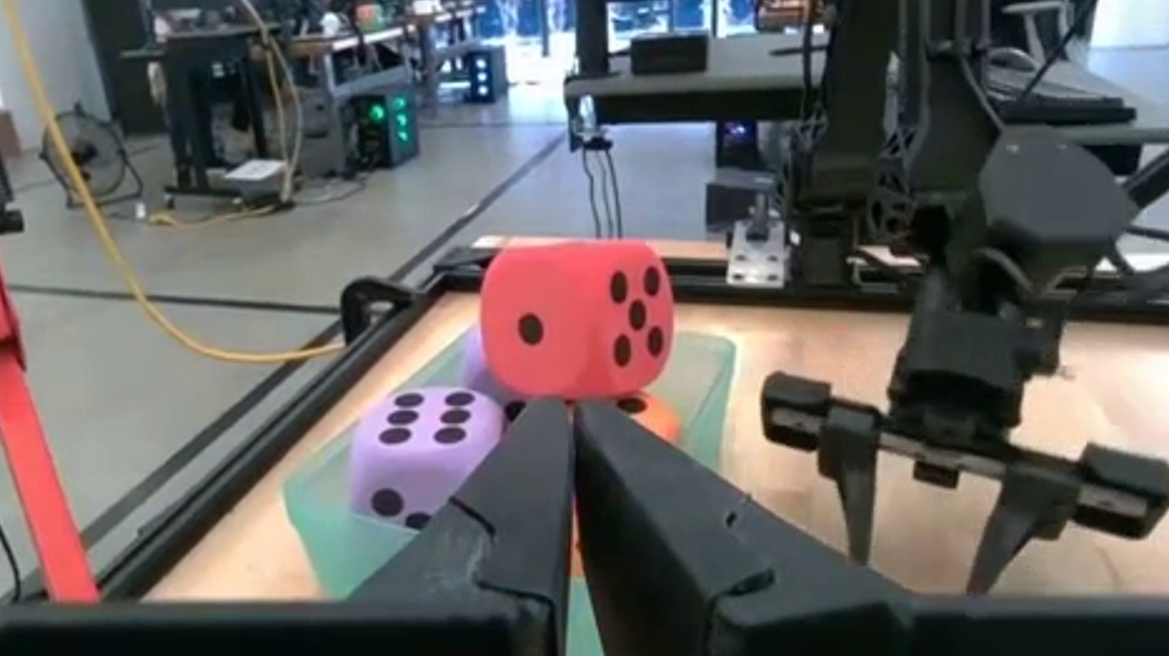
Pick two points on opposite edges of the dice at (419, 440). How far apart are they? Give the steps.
True span ≈ 8.6 cm
Edge pixels: (360, 511), (464, 389)
Span in pixels = √((464 - 360)² + (511 - 389)²) = 160 px
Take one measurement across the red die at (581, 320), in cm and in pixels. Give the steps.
True span ≈ 10.2 cm
Edge pixels: (481, 326), (671, 316)
Span in pixels = √((671 - 481)² + (326 - 316)²) = 190 px
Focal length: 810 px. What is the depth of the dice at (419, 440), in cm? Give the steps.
Depth = focal length · true span / span in pixels = 810 · 8.6 / 160 = 43.5 cm
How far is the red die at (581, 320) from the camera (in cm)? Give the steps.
Depth = focal length · true span / span in pixels = 810 · 10.2 / 190 = 43.5 cm
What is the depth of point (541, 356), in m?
0.420
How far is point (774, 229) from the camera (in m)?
0.848
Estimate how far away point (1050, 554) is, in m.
0.413
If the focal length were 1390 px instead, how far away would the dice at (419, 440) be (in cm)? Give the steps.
Depth = focal length · true span / span in pixels = 1390 · 8.6 / 160 = 74.7 cm
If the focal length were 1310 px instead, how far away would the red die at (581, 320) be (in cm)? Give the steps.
Depth = focal length · true span / span in pixels = 1310 · 10.2 / 190 = 70.3 cm
